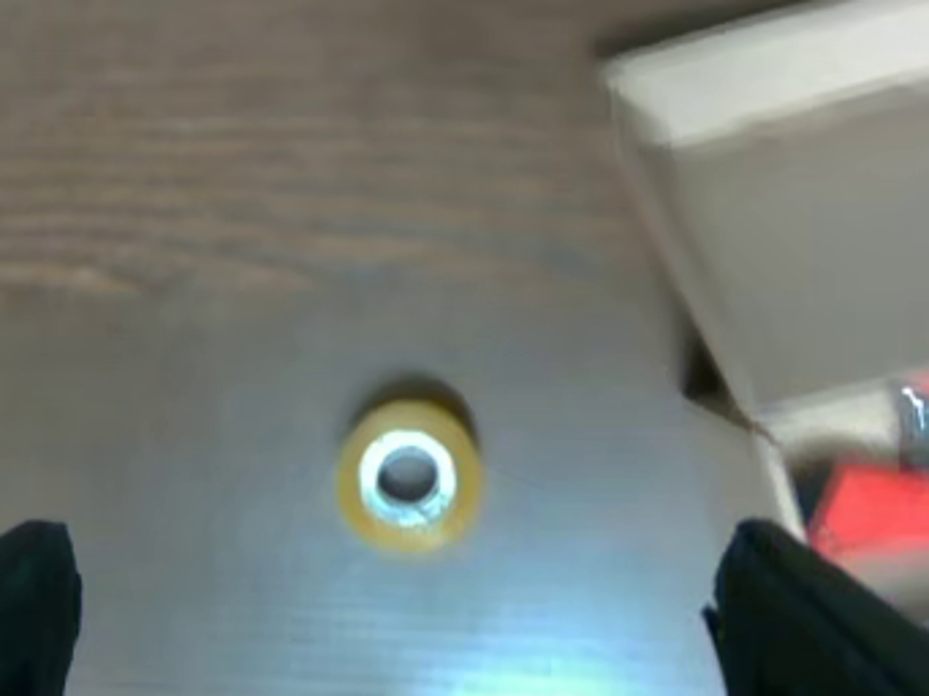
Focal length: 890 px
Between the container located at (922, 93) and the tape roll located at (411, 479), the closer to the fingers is the tape roll.
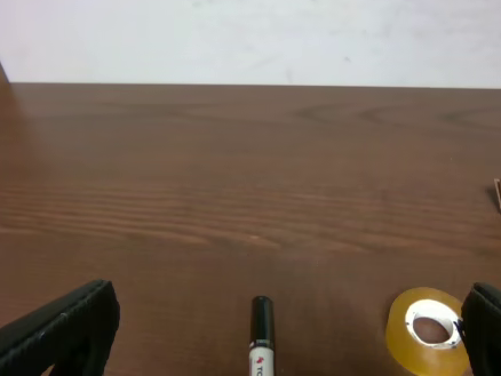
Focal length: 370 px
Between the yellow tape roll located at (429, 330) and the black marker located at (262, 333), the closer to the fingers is the black marker.
